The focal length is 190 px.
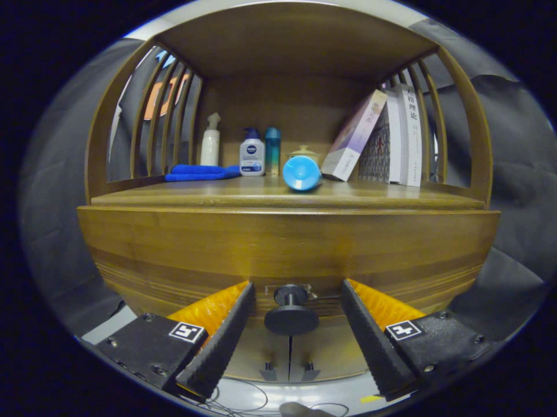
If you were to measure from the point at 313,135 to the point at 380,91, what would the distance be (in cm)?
22.8

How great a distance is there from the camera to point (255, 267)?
14.5 cm

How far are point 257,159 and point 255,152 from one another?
20 mm

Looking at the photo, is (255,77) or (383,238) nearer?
(383,238)

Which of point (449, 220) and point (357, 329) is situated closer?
point (357, 329)

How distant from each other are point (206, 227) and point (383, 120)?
0.39m

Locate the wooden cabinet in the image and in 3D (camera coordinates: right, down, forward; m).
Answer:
(164,255), at (-0.109, 0.049, 0.147)

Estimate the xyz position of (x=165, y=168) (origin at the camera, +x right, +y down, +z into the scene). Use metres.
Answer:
(-0.241, -0.096, 0.332)

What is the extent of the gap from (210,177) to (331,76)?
1.559 feet

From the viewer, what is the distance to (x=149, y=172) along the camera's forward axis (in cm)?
28.1

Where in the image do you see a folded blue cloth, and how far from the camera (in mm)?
[202, 172], 340 mm

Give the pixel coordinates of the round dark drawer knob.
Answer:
[290,315]

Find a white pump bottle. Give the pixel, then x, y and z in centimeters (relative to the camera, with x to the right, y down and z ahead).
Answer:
(210, 141), at (-17.2, -19.0, 41.1)

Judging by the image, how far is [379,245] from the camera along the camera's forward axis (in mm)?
136

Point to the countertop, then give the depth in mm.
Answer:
[222,200], 138 mm

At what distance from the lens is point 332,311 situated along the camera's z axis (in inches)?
6.01

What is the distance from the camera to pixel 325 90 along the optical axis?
413 millimetres

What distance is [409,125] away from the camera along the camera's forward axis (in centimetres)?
26.2

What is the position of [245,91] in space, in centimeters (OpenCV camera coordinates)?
(-10.2, -37.7, 41.6)

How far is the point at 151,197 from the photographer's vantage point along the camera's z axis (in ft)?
0.47

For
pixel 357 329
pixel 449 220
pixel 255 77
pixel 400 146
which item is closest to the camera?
pixel 357 329

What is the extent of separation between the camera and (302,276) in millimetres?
145

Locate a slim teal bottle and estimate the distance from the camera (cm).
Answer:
(272,150), 44.6 cm
